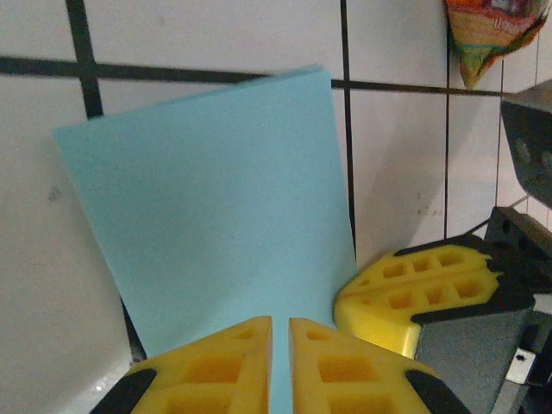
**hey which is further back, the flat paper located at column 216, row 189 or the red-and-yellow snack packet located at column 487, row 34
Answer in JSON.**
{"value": "red-and-yellow snack packet"}

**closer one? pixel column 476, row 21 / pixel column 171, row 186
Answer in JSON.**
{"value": "pixel column 171, row 186"}

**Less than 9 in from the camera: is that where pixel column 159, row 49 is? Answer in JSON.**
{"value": true}

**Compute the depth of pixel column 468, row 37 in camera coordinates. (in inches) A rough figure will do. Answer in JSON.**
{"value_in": 7}

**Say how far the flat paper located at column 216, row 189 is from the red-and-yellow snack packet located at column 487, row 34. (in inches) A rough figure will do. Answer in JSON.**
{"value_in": 7}

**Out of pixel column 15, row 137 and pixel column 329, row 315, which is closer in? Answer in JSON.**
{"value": "pixel column 15, row 137"}

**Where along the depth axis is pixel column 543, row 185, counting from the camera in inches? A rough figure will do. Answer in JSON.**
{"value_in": 5}

